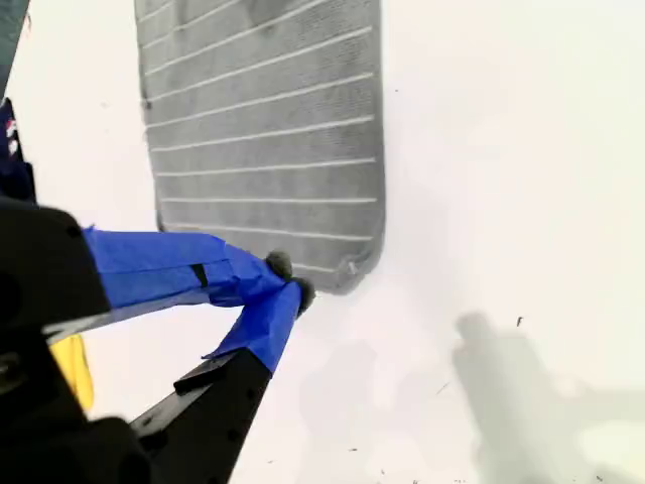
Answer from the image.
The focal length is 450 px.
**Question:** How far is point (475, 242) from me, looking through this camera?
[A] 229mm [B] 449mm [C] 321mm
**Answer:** A

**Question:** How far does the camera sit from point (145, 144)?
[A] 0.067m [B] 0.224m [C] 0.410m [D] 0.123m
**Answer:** C

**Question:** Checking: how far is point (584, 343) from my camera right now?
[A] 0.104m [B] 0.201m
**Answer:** B

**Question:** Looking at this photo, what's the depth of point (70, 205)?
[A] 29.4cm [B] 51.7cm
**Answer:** B

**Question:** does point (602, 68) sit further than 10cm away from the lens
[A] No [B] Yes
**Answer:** B

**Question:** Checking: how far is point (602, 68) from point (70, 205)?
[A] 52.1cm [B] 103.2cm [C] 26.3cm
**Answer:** A

